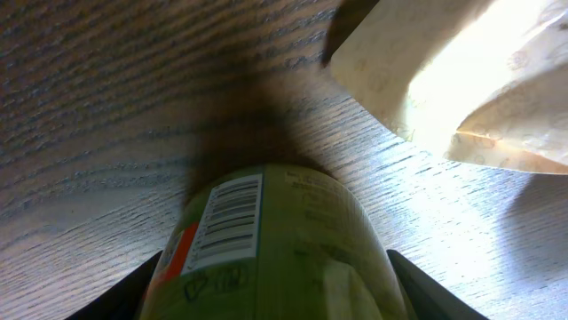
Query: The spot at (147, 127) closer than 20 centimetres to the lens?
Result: yep
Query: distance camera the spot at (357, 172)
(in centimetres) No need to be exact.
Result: 10 centimetres
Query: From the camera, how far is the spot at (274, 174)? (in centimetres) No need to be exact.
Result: 8 centimetres
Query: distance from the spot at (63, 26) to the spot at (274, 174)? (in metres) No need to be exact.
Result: 0.07 metres
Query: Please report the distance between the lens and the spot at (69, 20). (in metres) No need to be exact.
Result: 0.07 metres
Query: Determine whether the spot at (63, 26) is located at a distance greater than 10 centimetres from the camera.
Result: nope
